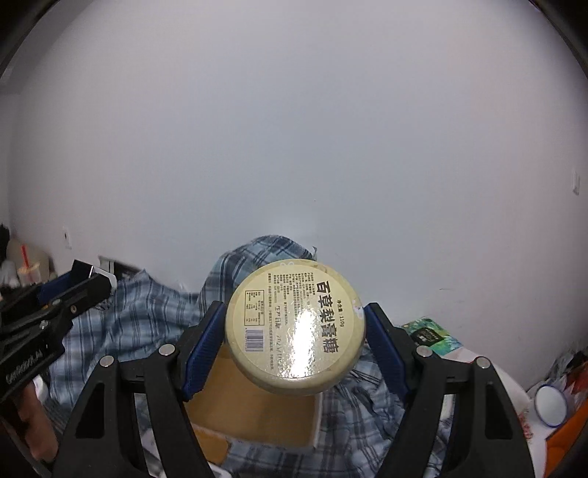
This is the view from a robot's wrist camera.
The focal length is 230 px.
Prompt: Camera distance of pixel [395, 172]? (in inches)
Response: 16.6 inches

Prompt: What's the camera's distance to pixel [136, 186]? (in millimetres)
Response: 501 millimetres

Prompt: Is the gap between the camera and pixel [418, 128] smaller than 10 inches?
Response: no

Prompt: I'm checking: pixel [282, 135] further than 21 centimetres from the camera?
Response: yes

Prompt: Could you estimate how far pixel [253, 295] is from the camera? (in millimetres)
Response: 106 millimetres

